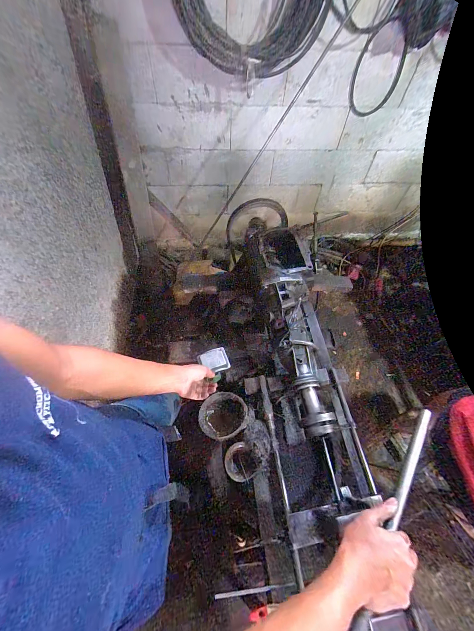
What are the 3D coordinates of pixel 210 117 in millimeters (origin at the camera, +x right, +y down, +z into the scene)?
(-123, -932, 1221)

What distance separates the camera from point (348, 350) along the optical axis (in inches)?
59.93

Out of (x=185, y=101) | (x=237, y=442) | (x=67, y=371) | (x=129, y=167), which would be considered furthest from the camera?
(x=129, y=167)

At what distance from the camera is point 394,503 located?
1.340 ft

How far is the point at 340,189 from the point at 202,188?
84.1cm

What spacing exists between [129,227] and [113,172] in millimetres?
276

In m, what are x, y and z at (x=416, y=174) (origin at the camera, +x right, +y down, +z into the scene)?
(1.076, -0.851, 1.559)

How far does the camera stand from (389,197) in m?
1.680

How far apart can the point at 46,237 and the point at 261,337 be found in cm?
75.2

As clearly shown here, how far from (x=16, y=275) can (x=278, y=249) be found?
753mm

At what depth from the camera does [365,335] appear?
5.195 ft

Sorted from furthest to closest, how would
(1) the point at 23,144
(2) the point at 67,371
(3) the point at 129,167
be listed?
1. (3) the point at 129,167
2. (1) the point at 23,144
3. (2) the point at 67,371

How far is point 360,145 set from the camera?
1.397 meters

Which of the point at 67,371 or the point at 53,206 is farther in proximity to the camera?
the point at 53,206

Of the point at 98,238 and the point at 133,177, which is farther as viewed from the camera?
the point at 133,177

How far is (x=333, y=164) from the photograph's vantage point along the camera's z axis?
4.805ft

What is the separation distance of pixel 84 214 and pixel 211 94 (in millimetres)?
754

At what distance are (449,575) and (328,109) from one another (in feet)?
6.899

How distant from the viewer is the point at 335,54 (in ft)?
3.468

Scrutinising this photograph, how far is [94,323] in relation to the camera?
113.3 cm

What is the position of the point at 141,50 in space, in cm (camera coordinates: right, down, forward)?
(-36.1, -100.3, 98.1)

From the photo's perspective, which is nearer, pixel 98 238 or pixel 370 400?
pixel 98 238

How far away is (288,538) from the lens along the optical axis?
523 millimetres
